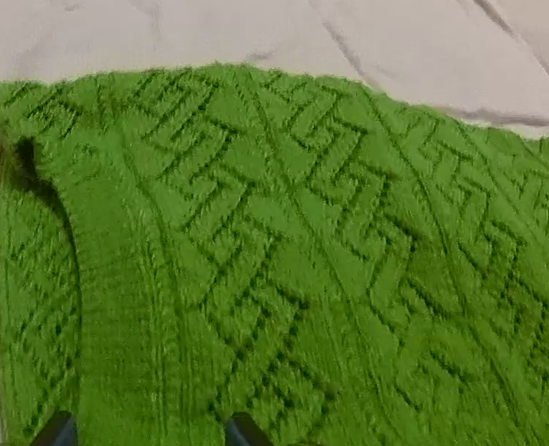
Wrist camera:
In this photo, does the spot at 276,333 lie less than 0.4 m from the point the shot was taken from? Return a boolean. True
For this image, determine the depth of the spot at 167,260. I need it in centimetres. Around 21.2 cm.
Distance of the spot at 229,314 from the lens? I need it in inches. Around 8.1 in.
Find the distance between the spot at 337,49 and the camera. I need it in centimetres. Around 53.4 cm.
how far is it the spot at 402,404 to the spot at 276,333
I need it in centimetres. Around 5.5 cm.
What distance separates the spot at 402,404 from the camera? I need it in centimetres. Around 19.2 cm.
